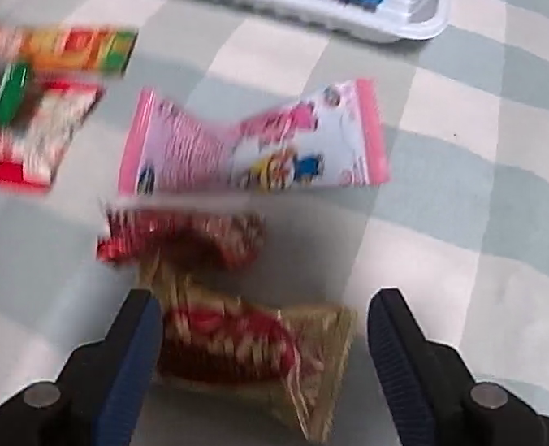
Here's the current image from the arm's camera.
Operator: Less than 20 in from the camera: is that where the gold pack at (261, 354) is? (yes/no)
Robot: Yes
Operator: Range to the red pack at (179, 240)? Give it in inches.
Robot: It's 7.2 in away.
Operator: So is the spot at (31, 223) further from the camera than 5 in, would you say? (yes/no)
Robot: Yes
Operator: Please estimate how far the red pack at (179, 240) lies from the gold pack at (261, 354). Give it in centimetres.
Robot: That's roughly 5.3 cm.
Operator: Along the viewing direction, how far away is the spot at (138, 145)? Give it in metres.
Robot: The spot at (138, 145) sits about 0.212 m away.
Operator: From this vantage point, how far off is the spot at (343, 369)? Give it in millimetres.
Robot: Approximately 180 mm.
